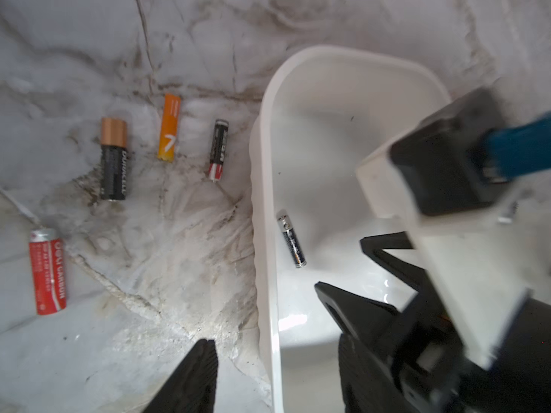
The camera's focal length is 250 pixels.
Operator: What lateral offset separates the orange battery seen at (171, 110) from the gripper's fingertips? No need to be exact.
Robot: About 3 inches left.
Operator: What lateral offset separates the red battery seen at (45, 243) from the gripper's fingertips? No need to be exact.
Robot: About 5 inches left.
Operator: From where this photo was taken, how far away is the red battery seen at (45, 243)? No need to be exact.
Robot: It's 6 inches away.
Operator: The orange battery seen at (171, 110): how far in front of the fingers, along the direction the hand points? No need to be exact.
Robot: Roughly 4 inches.
